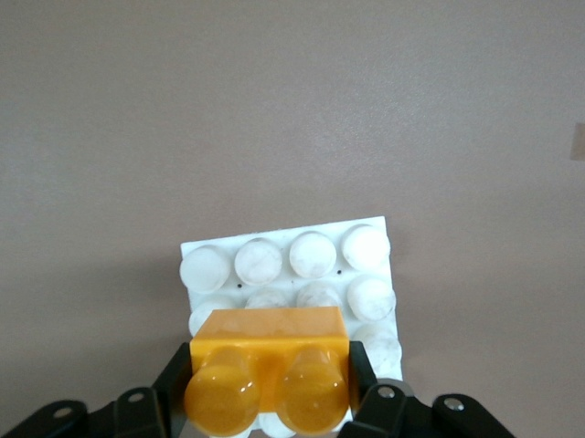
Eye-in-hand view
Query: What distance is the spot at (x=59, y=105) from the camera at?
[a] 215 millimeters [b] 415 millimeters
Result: [a] 215 millimeters
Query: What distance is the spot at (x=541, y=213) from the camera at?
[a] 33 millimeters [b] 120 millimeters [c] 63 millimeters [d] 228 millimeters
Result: [d] 228 millimeters
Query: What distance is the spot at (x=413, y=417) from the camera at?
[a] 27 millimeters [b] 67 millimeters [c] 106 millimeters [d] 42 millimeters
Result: [c] 106 millimeters
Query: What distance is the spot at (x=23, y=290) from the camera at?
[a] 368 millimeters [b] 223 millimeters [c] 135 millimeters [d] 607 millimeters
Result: [b] 223 millimeters
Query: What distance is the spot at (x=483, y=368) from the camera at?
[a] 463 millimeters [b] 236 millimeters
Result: [b] 236 millimeters
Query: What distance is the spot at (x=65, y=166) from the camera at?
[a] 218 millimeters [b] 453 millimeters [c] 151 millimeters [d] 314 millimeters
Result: [a] 218 millimeters
